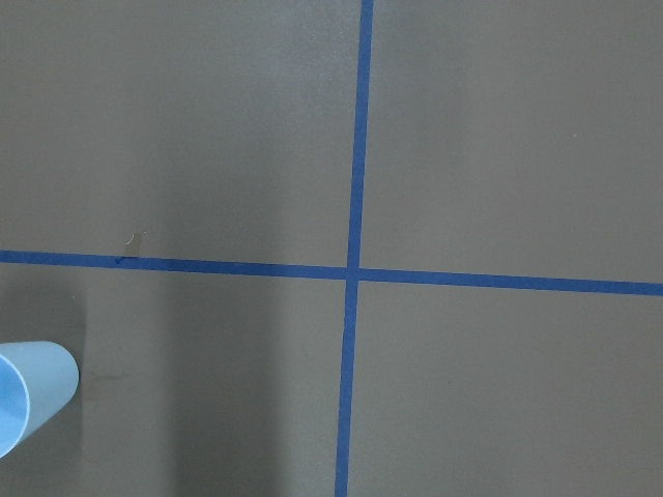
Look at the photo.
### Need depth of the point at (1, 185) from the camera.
39.0 cm

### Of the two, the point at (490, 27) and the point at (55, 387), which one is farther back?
the point at (490, 27)

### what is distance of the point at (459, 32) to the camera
39.7 cm

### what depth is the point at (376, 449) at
38.8 cm

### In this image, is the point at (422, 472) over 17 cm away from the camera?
yes

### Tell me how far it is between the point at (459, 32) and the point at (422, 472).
36.4 cm

